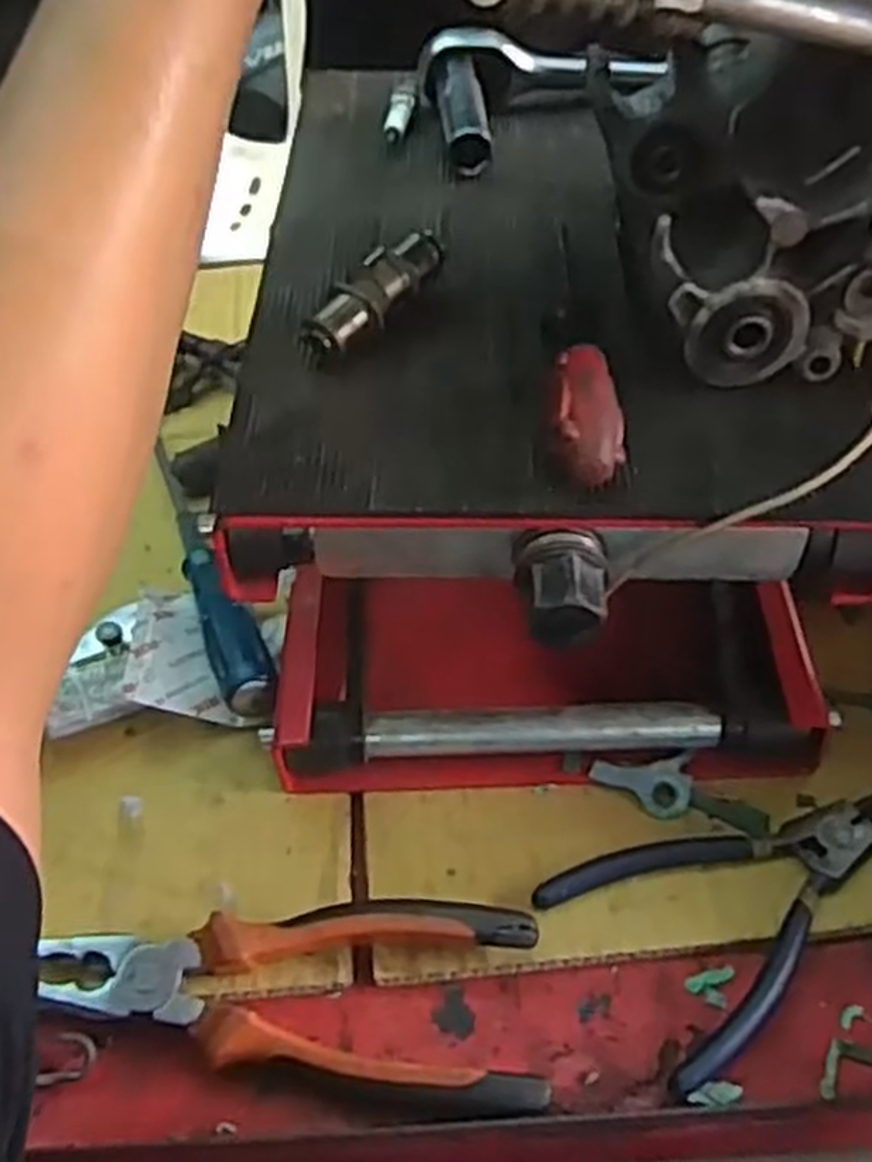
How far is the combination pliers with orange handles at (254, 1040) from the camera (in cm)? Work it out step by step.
Edges: (39, 946), (535, 946)
Actual size ~ 18.6 cm
Size in pixels = 535 - 39 = 496 px
Focal length ~ 1050 px
Depth = focal length * actual size / size in pixels = 1050 * 18.6 / 496 = 39.4 cm
